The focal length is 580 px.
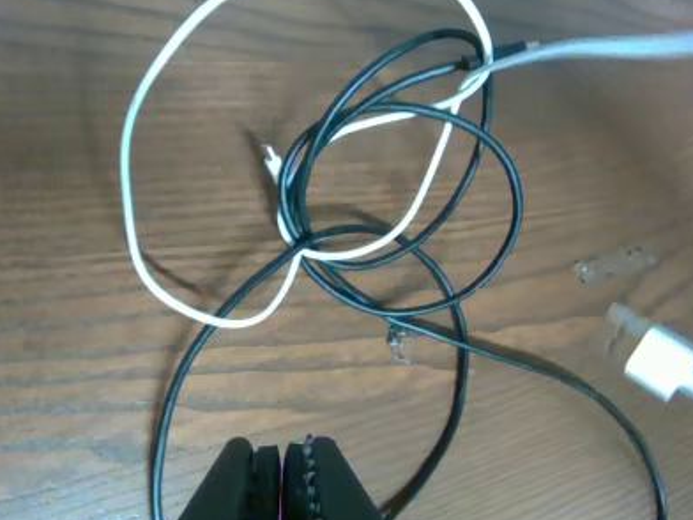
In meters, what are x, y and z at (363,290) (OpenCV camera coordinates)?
(0.008, 0.017, 0.311)

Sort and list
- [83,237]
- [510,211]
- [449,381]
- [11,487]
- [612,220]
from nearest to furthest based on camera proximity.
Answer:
[11,487]
[83,237]
[449,381]
[510,211]
[612,220]

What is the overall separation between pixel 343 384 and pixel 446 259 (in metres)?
0.100

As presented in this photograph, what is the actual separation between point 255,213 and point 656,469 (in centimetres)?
30.9

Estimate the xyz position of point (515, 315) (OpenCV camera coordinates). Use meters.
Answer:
(0.101, 0.034, 0.361)

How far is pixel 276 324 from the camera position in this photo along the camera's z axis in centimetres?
28.3

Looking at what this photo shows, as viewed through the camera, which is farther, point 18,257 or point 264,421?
point 264,421

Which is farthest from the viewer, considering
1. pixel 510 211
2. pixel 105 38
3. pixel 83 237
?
pixel 510 211

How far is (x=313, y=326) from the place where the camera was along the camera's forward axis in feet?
0.960

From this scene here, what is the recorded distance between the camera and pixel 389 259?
1.037 ft

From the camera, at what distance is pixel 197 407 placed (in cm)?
25.5

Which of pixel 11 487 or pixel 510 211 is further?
pixel 510 211

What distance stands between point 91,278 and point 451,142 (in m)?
0.228

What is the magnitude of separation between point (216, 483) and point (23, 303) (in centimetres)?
19.5

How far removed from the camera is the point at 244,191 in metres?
0.288

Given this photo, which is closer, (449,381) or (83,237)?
(83,237)

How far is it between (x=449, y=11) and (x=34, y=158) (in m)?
0.275

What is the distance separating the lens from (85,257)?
0.799 ft

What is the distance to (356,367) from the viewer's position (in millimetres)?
300

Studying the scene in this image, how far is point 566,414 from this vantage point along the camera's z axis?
0.366 metres

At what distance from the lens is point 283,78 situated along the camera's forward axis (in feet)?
1.025

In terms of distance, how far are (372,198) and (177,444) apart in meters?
0.166

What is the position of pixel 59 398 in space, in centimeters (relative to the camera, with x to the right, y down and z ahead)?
(-12.0, 5.8, 22.8)
